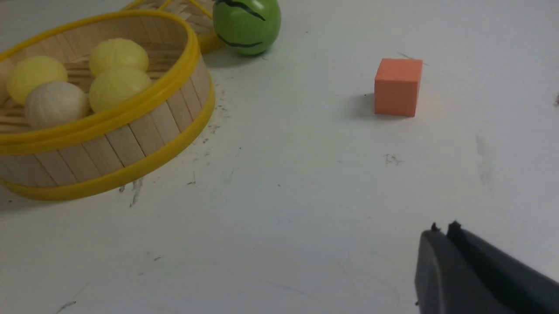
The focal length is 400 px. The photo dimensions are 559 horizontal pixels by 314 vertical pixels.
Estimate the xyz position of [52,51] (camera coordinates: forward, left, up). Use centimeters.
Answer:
(44.2, 26.2, 12.5)

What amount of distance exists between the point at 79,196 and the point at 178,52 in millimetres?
185

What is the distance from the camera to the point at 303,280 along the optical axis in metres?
0.246

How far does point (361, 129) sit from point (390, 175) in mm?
60

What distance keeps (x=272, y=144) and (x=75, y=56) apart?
0.279 m

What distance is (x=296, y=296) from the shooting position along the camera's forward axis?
0.239 m

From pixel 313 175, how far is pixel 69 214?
201mm

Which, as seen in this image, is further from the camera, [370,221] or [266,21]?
[266,21]

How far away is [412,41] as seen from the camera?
0.424m

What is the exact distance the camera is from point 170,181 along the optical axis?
1.087 feet

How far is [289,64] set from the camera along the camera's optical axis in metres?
0.435

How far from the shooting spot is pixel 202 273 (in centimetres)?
26.2

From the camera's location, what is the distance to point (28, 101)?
34.8 cm

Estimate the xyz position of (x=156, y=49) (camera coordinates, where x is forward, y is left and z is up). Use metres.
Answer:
(0.445, 0.147, 0.129)

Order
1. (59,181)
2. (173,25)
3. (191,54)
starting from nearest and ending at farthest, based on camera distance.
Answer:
(59,181), (191,54), (173,25)

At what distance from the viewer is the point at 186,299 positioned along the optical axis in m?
0.250

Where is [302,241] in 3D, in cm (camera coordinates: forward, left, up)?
(26.6, -1.0, -5.2)

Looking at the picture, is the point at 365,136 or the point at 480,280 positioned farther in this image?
the point at 365,136

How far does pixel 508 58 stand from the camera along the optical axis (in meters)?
0.374

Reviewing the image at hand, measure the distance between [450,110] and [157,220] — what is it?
0.255 m

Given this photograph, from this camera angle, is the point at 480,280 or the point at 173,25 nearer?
the point at 480,280

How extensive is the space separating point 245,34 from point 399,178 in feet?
0.773

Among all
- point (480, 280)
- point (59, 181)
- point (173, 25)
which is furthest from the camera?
point (173, 25)
